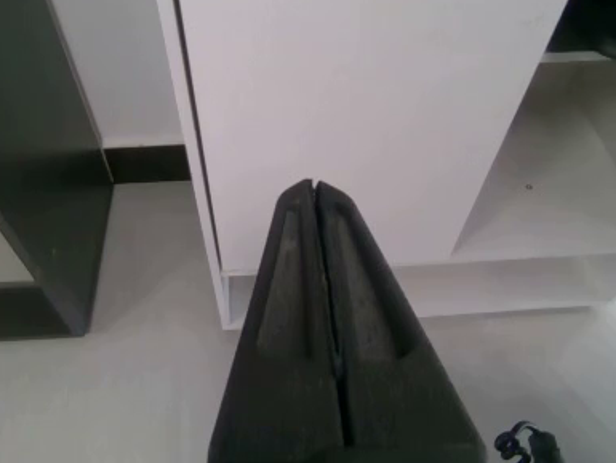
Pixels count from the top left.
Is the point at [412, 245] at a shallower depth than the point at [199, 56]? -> No.
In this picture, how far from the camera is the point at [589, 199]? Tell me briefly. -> It's 63.3 centimeters away.
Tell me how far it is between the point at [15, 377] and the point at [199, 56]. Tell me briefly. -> Best guess: 49.0 centimeters.
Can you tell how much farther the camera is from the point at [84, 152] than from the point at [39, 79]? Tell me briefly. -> The gap is 12.8 centimeters.
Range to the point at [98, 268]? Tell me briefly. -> About 70.2 centimeters from the camera.
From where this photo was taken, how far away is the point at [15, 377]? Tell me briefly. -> It's roughly 61.8 centimeters from the lens.
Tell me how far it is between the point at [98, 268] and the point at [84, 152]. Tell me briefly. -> It comes to 15.8 centimeters.
